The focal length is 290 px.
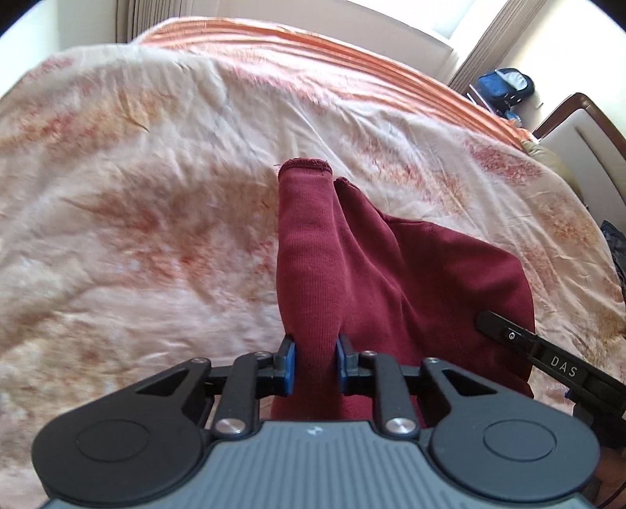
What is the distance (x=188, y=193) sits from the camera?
0.933 feet

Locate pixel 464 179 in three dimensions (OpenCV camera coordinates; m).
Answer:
(0.310, -0.192, 0.525)

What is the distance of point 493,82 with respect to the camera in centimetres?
154.9

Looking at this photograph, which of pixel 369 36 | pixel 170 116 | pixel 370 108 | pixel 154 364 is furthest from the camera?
pixel 369 36

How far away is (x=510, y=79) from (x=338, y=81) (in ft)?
5.952

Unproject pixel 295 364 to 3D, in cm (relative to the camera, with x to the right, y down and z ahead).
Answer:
(-0.9, 4.2, 12.7)

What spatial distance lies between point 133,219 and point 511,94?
2409 millimetres

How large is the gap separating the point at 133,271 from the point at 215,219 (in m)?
0.103

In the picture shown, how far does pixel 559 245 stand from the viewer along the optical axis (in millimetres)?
529

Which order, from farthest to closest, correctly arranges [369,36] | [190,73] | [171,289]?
[369,36] → [190,73] → [171,289]

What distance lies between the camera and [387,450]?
52 mm

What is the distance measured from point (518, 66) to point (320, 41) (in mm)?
1965

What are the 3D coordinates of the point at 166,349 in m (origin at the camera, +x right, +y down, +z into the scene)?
(-0.133, 0.069, 0.228)

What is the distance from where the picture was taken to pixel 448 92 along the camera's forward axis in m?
1.099

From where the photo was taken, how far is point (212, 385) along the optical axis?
0.300 feet

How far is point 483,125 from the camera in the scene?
107.7 cm

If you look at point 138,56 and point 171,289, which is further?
point 138,56

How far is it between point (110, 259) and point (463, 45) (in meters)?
2.929

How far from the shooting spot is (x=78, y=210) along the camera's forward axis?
224mm

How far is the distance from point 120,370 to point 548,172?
98.0 centimetres

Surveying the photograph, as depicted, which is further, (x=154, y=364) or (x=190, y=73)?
(x=190, y=73)

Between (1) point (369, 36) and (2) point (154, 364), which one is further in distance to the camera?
(1) point (369, 36)

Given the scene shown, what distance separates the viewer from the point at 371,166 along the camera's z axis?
0.396 m
